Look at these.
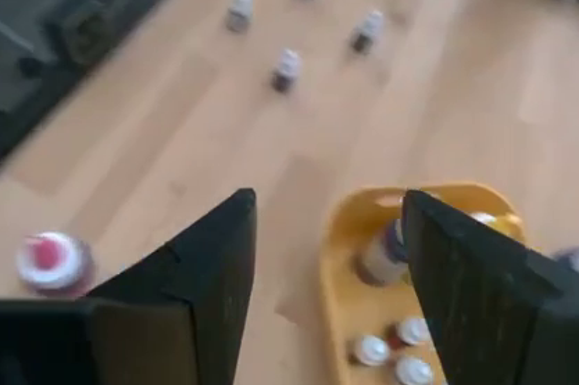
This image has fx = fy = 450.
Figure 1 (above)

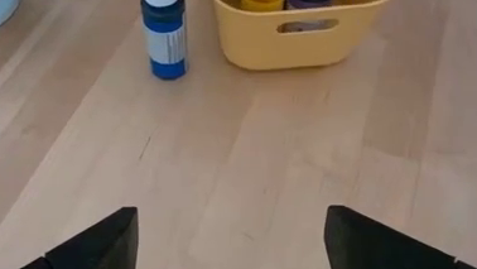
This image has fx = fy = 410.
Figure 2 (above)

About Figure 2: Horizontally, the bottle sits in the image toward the left.
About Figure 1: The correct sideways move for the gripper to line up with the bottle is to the right.
